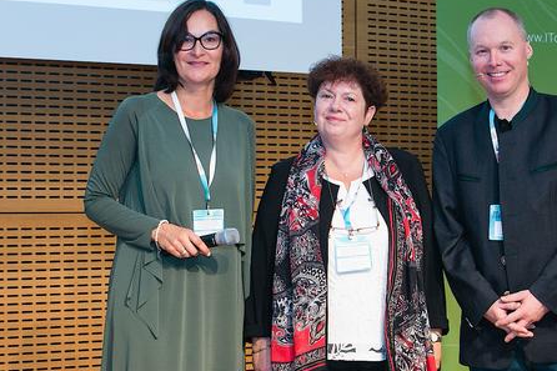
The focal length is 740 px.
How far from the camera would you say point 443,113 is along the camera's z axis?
3080mm

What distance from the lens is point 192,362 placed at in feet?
6.35

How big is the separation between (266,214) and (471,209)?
540 millimetres

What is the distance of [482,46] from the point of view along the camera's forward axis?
1968 millimetres

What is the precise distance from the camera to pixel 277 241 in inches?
74.4

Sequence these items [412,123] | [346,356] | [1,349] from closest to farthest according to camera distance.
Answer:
[346,356] → [1,349] → [412,123]

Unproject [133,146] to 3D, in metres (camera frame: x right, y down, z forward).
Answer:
(-0.38, -0.10, 2.00)

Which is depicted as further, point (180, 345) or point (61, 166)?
point (61, 166)

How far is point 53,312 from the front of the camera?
318 centimetres

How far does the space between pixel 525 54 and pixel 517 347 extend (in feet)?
2.56

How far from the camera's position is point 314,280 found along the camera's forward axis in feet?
5.83

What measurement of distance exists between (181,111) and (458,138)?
29.8 inches

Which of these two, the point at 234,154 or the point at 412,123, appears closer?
the point at 234,154

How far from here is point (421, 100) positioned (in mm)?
3754

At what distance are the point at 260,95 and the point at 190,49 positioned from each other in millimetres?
1519

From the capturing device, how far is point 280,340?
1.82 m

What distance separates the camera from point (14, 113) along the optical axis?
3.13 metres

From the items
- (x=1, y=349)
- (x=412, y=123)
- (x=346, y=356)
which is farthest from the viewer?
(x=412, y=123)

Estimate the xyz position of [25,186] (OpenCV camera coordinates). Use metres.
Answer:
(-1.05, 0.01, 3.15)

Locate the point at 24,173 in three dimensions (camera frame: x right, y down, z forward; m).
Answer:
(-1.05, -0.05, 3.15)

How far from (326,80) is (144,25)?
49.9 inches

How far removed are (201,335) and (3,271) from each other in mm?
1495

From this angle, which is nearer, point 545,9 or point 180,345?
point 180,345
